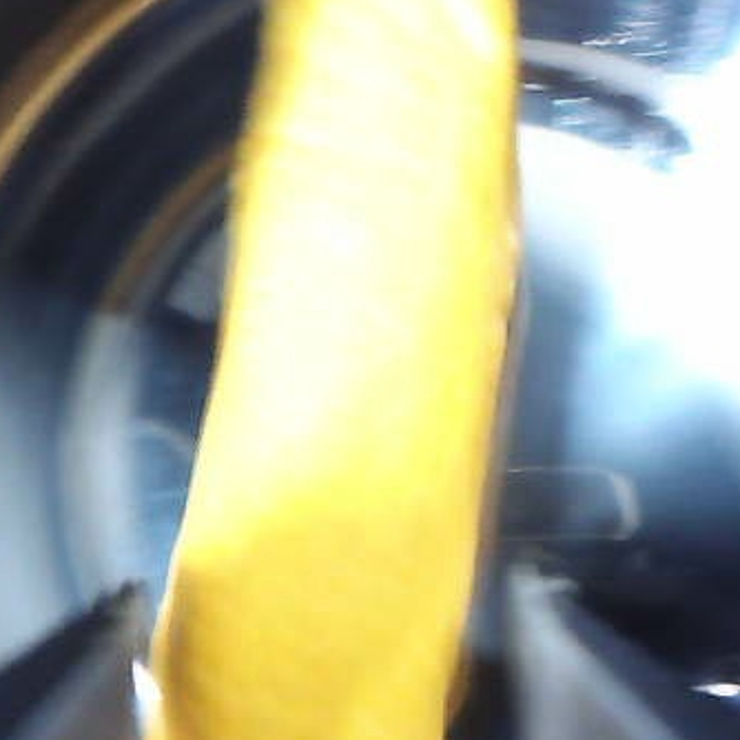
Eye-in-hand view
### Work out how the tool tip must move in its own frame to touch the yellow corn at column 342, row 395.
1 mm left, then 30 mm up, then 1 mm forward

